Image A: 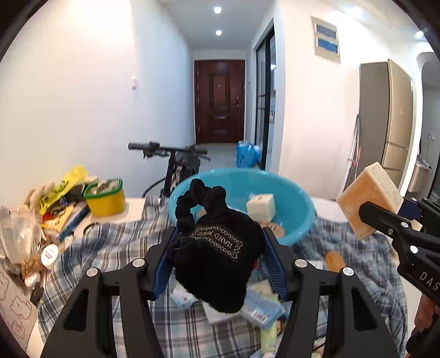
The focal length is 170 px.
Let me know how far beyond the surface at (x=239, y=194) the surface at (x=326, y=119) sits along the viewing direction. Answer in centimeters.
The depth of the surface at (x=326, y=119) exceeds that of the surface at (x=239, y=194) by 80.3 cm.
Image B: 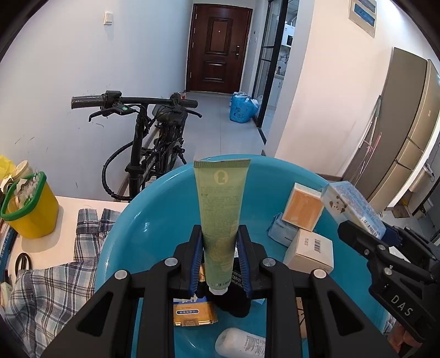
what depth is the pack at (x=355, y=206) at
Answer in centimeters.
The camera is separated from the pack at (x=355, y=206) by 11.4 cm.
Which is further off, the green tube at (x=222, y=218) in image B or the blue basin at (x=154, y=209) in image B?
Checking the green tube at (x=222, y=218) in image B against the blue basin at (x=154, y=209) in image B, the farther from the camera turns out to be the blue basin.
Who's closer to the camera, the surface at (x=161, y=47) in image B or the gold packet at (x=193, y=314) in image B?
Of the surface at (x=161, y=47) in image B and the gold packet at (x=193, y=314) in image B, the one in front from the camera's view is the gold packet at (x=193, y=314) in image B.
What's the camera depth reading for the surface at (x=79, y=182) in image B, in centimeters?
The distance between the lens and the surface at (x=79, y=182) in image B is 64.5 cm.
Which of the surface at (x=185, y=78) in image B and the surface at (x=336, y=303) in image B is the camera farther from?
From the camera's viewpoint, the farther of the surface at (x=185, y=78) in image B and the surface at (x=336, y=303) in image B is the surface at (x=185, y=78) in image B.
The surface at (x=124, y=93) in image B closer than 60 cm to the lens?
No.
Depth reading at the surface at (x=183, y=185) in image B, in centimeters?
Relative to the camera, the surface at (x=183, y=185) in image B sits at a depth of 20.2 cm.
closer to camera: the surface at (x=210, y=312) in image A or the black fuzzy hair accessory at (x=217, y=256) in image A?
Between the surface at (x=210, y=312) in image A and the black fuzzy hair accessory at (x=217, y=256) in image A, the one more in the foreground is the black fuzzy hair accessory at (x=217, y=256) in image A.
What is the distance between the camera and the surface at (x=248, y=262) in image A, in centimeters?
The picture puts the surface at (x=248, y=262) in image A at a depth of 8.9 cm.
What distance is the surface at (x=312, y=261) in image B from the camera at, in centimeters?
Looking through the camera, the surface at (x=312, y=261) in image B is about 16.3 cm away.
